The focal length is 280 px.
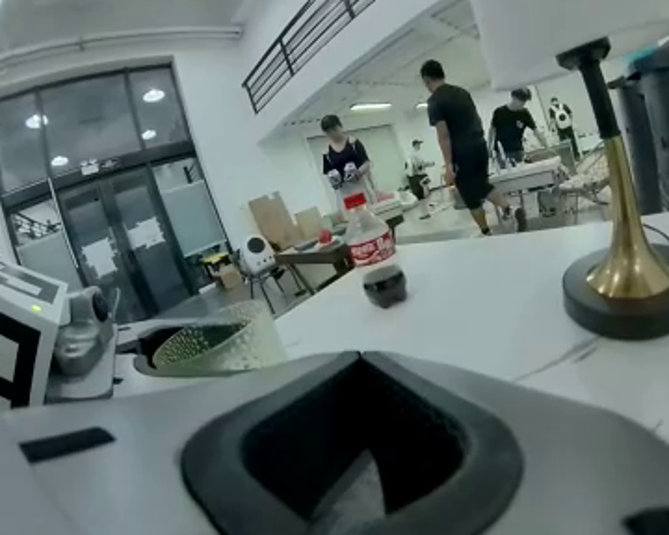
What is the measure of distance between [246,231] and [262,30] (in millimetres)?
3742

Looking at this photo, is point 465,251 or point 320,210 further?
point 320,210

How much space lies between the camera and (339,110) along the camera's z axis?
4931mm

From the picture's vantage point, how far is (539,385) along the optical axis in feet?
0.555

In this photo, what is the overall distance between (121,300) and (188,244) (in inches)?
58.95

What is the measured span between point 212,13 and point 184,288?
5288mm

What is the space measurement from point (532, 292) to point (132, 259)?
17.783 feet

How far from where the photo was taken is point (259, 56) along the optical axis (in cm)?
425.1

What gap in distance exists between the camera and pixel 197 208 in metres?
4.880

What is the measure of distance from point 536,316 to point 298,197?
5815 millimetres

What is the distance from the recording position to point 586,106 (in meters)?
3.605

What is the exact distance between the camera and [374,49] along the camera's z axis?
263.2 cm

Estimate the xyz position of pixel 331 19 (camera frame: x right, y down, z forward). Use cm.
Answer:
(-9.7, -327.5, 288.1)

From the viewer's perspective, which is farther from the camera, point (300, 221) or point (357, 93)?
point (300, 221)

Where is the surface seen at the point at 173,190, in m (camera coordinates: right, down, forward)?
(-2.916, -1.306, 4.600)

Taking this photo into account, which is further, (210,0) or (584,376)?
(210,0)

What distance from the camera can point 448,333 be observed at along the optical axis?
10.95 inches

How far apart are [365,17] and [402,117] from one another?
11.458 feet

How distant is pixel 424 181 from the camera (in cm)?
572.1

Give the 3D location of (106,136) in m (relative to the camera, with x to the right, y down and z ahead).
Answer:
(-3.988, -2.088, 3.822)

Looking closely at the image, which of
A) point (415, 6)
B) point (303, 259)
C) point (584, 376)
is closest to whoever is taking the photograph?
point (584, 376)

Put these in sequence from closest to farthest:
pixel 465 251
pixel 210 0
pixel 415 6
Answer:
pixel 465 251 → pixel 415 6 → pixel 210 0

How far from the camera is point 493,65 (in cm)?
15.7
